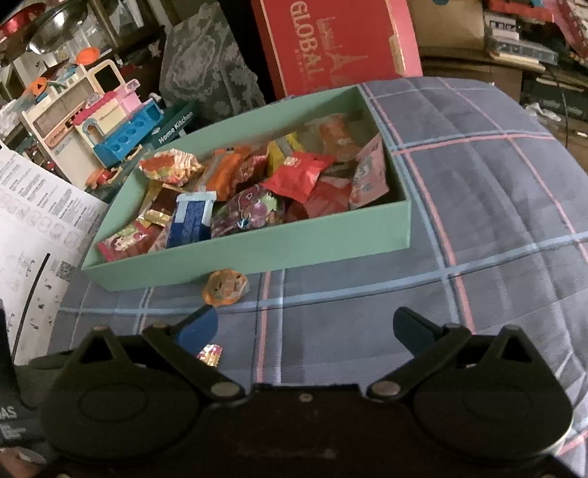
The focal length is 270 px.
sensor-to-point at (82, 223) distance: 51.1 cm
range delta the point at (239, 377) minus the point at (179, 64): -67.6 cm
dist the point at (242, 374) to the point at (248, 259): 10.0 cm
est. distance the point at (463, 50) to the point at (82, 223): 103.3 cm
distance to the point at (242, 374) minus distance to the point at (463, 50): -26.1 cm
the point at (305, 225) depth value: 20.3 cm
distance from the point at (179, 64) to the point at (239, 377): 118.8 cm
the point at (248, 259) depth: 23.8 cm
